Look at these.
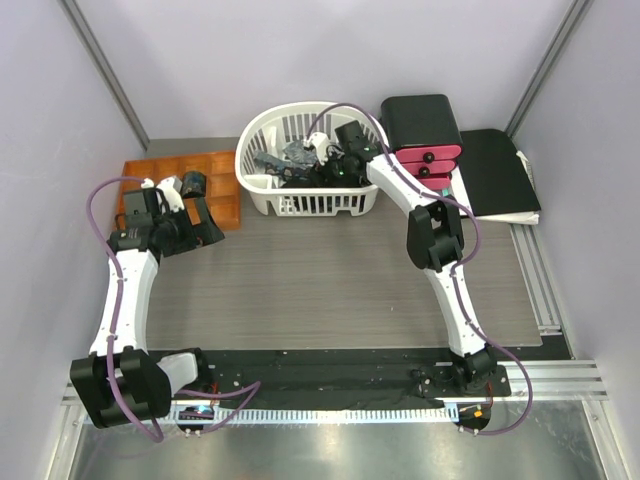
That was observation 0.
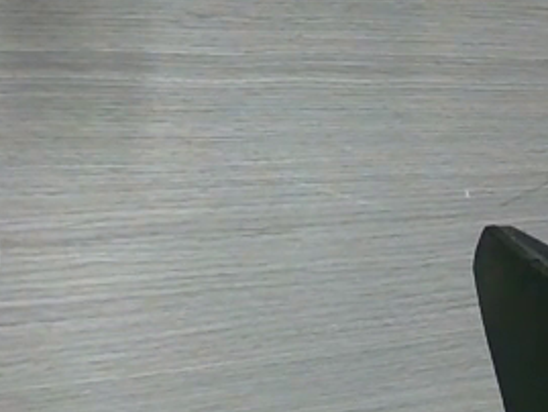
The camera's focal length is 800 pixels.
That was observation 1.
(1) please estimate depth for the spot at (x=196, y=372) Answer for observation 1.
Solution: Its depth is about 33.4 centimetres.
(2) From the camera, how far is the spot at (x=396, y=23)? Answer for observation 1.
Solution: Roughly 32.9 centimetres from the viewpoint.
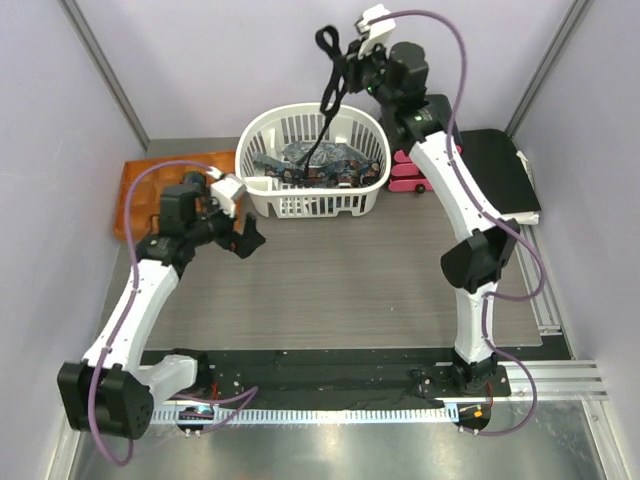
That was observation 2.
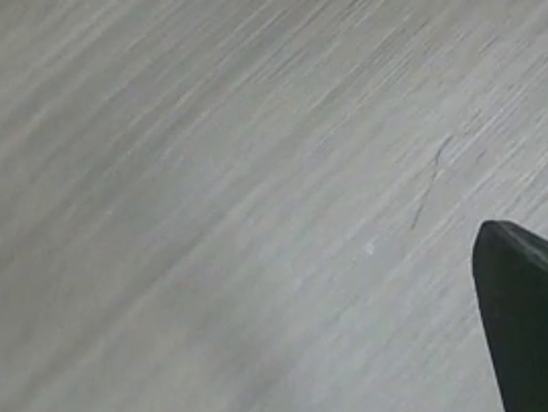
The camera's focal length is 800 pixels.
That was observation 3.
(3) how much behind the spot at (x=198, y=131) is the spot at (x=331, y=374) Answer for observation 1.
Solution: The spot at (x=331, y=374) sits 5.1 centimetres further back.
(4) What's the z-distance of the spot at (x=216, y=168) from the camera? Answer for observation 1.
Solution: Around 31.5 centimetres.
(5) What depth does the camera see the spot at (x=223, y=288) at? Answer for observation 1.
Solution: 32.9 centimetres, roughly.
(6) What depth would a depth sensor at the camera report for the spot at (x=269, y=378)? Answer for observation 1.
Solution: Roughly 34.8 centimetres.
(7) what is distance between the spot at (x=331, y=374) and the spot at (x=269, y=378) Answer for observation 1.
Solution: approx 2.9 centimetres
